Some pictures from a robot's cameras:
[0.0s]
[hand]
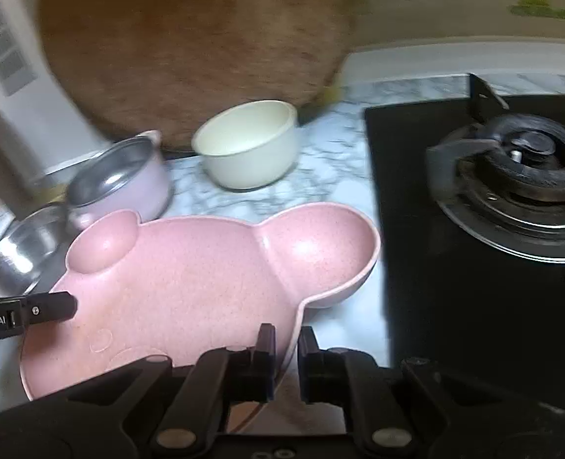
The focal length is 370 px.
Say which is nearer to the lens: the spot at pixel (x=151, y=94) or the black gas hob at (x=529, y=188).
The black gas hob at (x=529, y=188).
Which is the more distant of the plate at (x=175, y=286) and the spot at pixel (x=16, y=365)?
The spot at pixel (x=16, y=365).
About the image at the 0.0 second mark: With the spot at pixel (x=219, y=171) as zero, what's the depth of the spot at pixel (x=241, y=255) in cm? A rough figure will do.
-17 cm.
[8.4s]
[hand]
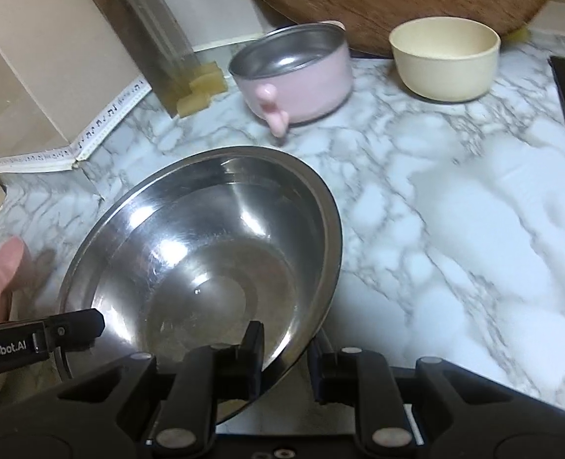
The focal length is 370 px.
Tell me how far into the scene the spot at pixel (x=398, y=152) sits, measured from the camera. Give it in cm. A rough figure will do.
30 cm.
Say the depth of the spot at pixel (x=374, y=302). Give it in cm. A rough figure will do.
22 cm.
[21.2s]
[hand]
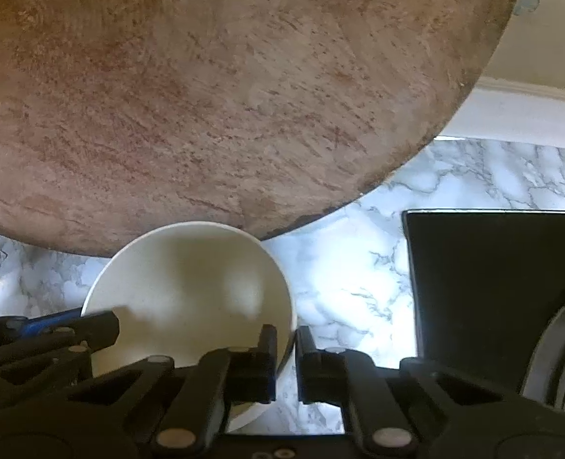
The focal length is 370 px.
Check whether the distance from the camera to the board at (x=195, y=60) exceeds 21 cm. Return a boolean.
False
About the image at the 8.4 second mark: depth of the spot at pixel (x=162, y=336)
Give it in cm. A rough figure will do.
19 cm.
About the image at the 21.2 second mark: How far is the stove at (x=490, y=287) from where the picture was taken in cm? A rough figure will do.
21 cm.
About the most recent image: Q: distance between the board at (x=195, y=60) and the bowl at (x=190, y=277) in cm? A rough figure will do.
11 cm.
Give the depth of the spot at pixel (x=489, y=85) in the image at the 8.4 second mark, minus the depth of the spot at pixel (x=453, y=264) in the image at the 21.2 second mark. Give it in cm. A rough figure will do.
8 cm.
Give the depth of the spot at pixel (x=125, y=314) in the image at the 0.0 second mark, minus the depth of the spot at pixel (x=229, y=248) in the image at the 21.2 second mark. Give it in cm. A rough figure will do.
3 cm.
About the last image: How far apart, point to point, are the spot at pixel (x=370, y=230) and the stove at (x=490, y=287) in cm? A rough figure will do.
9 cm.
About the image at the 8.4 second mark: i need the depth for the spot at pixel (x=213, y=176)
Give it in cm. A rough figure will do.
22 cm.
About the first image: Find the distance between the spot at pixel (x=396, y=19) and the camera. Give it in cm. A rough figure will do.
44 cm.
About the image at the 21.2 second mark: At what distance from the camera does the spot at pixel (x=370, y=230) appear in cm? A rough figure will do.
25 cm.
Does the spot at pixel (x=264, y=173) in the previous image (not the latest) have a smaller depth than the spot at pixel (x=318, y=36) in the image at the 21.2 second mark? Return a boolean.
False
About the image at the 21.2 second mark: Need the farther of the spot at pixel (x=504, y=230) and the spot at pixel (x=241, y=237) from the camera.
The spot at pixel (x=504, y=230).
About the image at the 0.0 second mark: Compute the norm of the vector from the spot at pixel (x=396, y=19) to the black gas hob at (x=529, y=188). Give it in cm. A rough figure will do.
33 cm.
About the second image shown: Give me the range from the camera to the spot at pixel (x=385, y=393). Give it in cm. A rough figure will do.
7 cm.
